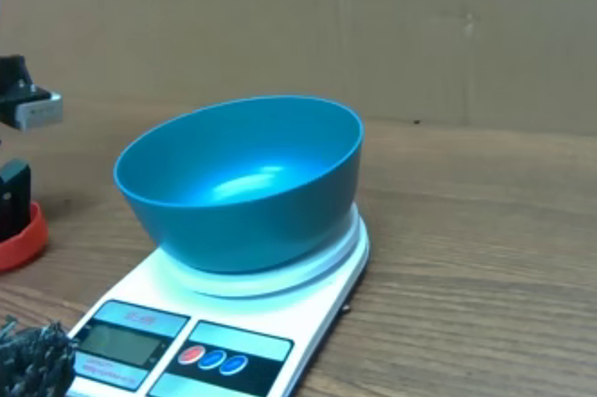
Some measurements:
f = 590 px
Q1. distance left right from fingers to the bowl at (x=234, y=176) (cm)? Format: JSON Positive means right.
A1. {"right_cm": -10.3}

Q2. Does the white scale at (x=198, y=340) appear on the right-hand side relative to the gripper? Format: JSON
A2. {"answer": false}

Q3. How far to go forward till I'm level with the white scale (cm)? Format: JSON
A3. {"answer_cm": 19.5}

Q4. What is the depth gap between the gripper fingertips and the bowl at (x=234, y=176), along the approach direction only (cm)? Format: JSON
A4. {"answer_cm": 34.5}

